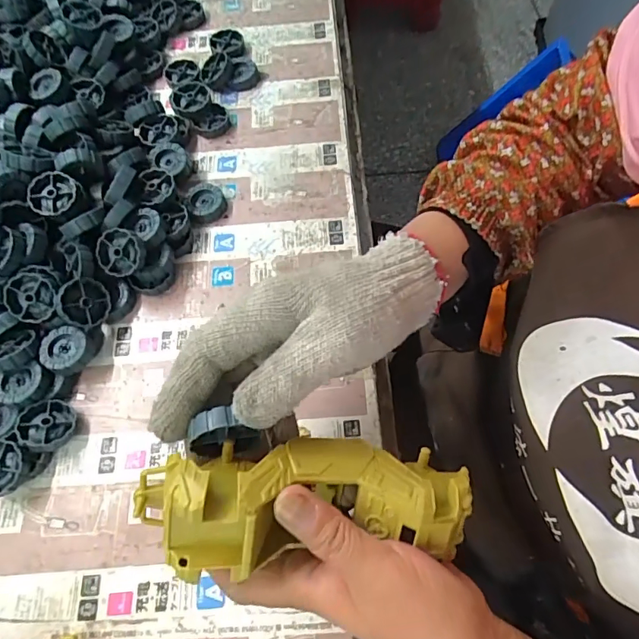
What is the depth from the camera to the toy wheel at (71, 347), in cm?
38.1
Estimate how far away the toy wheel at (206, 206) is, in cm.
44.5
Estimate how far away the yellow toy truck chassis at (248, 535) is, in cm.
23.7
